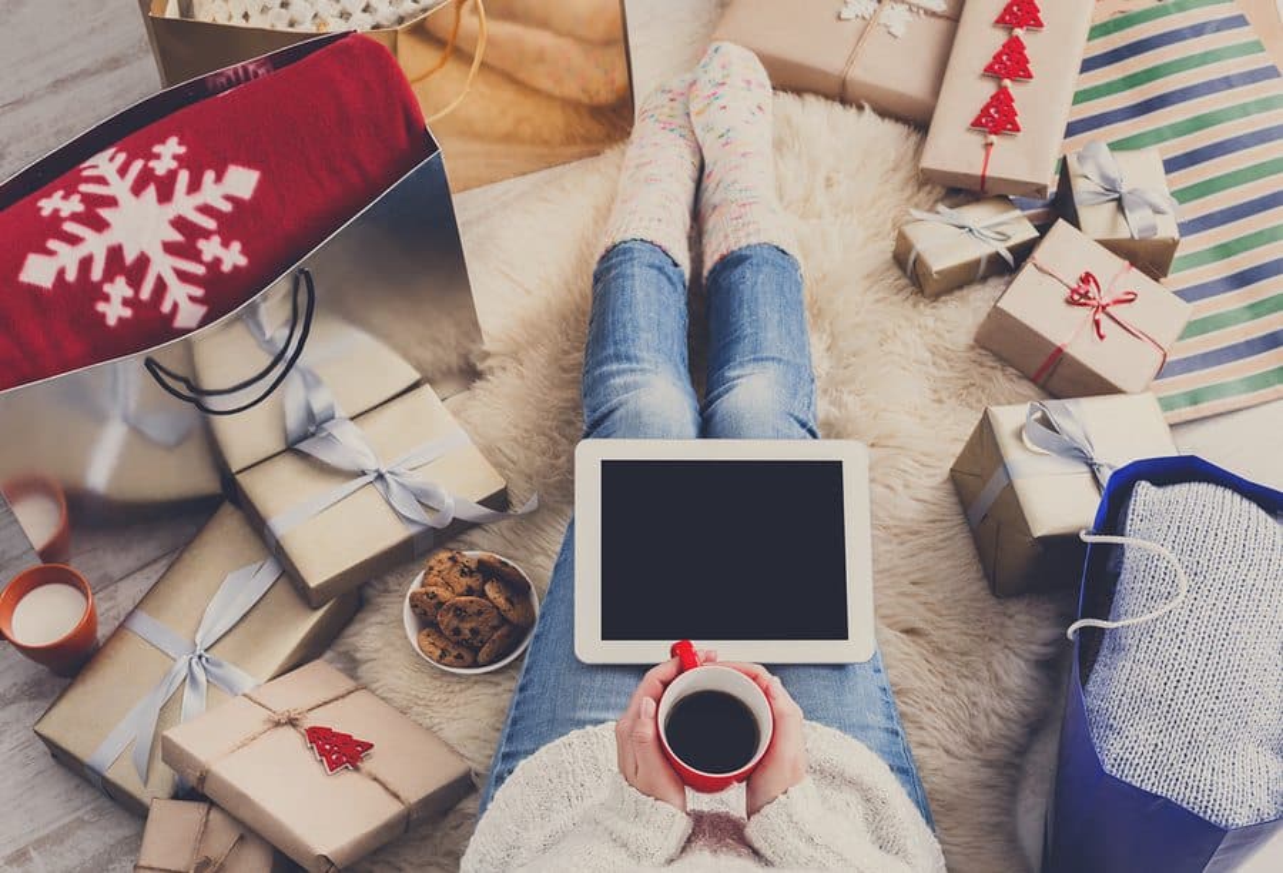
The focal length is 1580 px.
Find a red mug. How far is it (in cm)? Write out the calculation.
Location: (716, 683)
Edge pixels: (687, 639), (730, 785)
Apparent span = √((730 − 687)² + (785 − 639)²) = 152 px
True span ≈ 10.9 cm
Depth = focal length × true span ÷ apparent span = 1580 × 10.9 ÷ 152 = 113.3 cm
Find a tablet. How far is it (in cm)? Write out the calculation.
Location: (723, 551)
Edge pixels: (575, 542), (868, 557)
Apparent span = √((868 − 575)² + (557 − 542)²) = 293 px
True span ≈ 24.1 cm
Depth = focal length × true span ÷ apparent span = 1580 × 24.1 ÷ 293 = 130.0 cm
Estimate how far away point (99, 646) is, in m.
1.470
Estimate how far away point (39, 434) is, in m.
1.320
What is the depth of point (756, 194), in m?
1.599
